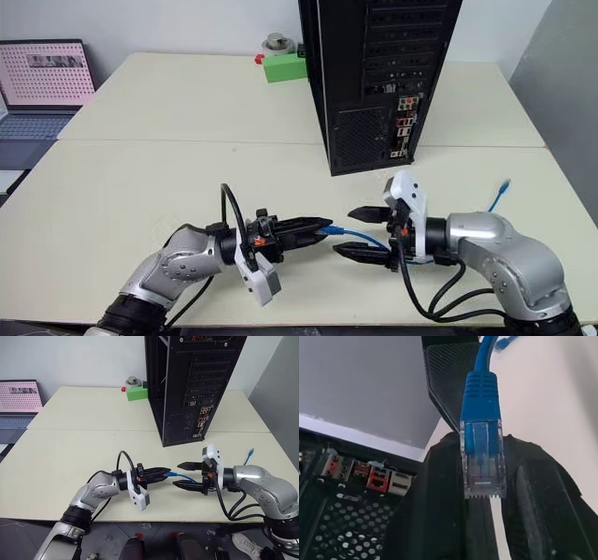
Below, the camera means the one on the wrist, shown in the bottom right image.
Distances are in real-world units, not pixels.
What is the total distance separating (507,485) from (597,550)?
26mm

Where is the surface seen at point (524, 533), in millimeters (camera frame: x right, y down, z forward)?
(16, 17, 72)

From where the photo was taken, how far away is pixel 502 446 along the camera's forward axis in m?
0.086

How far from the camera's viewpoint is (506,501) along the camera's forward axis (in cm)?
8.5

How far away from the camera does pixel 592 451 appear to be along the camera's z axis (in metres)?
0.213

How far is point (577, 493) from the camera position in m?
0.071

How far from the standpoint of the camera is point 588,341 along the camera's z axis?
0.246 m

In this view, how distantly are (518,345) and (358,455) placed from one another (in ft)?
0.705

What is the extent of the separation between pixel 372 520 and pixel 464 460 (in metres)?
0.262

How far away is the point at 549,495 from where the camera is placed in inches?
2.70

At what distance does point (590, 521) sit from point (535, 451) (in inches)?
0.85

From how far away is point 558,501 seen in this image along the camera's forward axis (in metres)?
0.068

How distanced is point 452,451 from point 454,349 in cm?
8.0

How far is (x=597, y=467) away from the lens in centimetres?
20.5

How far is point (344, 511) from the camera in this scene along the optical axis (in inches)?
12.82

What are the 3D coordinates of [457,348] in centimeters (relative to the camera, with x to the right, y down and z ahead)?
(0.4, -4.4, 14.8)

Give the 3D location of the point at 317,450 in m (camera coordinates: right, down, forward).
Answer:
(-0.137, 0.002, 0.360)
